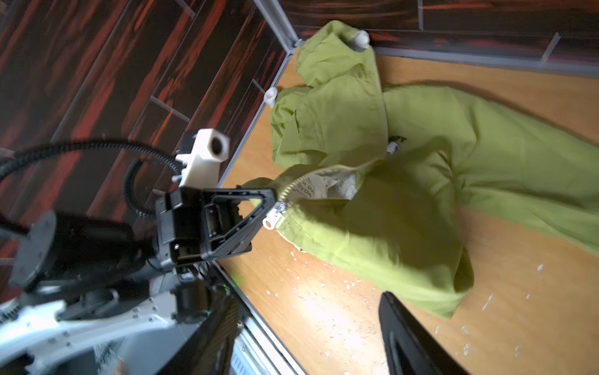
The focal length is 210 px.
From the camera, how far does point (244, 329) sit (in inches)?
20.78

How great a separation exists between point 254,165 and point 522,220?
0.628m

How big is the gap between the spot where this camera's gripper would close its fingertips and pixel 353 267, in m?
0.128

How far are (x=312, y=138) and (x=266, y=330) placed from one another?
0.456 meters

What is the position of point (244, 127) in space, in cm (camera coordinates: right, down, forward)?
(-23.4, -20.6, 79.8)

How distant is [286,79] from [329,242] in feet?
2.156

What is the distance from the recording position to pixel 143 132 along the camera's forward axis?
567mm

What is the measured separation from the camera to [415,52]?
1.721 feet

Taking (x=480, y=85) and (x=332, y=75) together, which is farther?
(x=332, y=75)

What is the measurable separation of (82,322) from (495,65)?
771 millimetres

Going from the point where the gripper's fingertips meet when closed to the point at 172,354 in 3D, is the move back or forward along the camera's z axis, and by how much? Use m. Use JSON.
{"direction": "back", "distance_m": 0.028}

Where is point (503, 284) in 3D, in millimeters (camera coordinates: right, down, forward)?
(318, 149, 335)

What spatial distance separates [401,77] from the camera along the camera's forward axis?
1.694ft

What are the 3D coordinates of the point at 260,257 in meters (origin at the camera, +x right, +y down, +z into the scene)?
(-0.121, 0.184, 0.571)

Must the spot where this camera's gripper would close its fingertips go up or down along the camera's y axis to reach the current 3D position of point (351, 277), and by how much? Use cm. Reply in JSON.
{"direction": "down", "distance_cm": 13.4}

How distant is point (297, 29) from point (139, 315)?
836 mm

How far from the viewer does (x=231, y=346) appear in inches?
3.57

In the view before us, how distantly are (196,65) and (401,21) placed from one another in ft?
1.797

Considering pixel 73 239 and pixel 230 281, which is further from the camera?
pixel 230 281

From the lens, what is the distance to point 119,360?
0.623 meters

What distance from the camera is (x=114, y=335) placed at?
29.0 cm

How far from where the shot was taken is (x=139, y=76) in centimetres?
51.6

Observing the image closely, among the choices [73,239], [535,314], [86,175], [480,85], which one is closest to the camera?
[73,239]

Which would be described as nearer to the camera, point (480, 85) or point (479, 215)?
point (479, 215)

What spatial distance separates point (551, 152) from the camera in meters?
0.349

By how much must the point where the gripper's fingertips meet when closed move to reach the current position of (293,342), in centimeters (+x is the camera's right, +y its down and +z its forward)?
(-2.6, 27.8, 37.2)

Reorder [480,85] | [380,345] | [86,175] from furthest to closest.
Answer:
[86,175] > [480,85] > [380,345]
